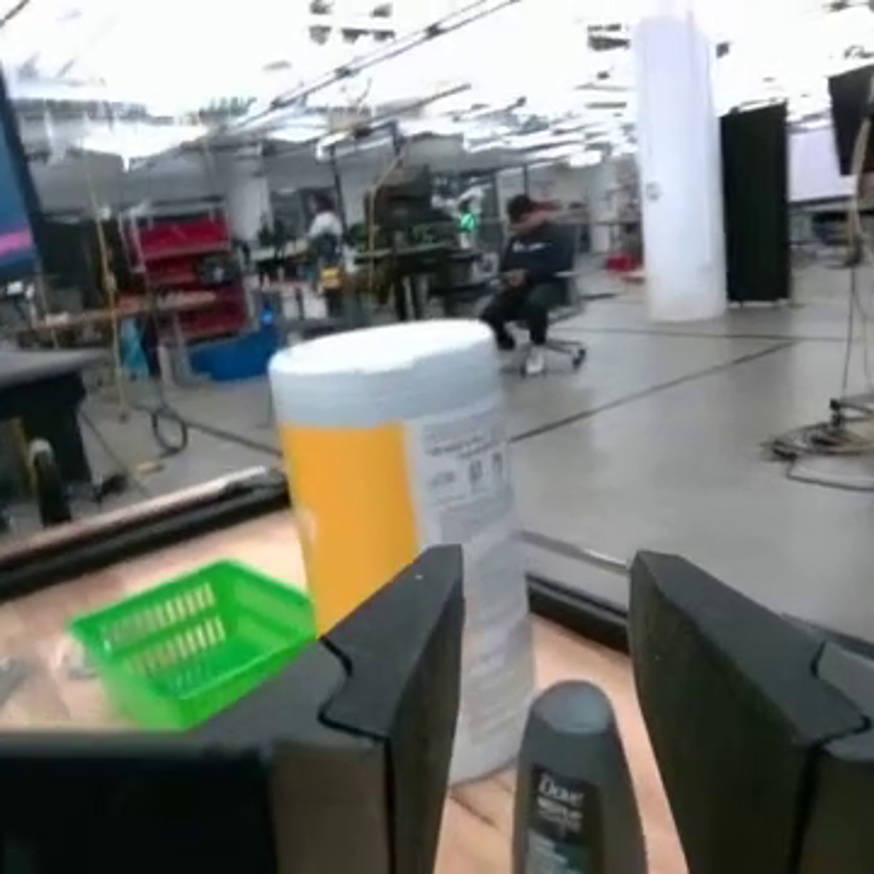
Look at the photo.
range to the small dark grey bottle at pixel column 576, row 804 from gripper tips: 7 inches
